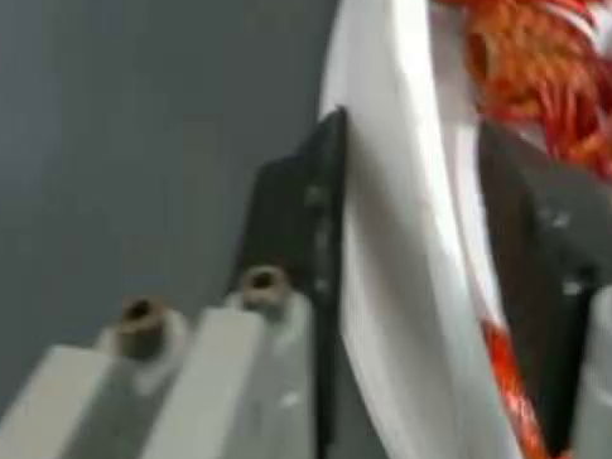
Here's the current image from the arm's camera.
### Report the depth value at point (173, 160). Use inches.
6.9

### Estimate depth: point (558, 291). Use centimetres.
8.8

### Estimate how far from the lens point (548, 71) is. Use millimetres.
167

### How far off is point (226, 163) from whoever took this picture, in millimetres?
180

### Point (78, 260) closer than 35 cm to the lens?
Yep

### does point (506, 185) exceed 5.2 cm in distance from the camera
Yep

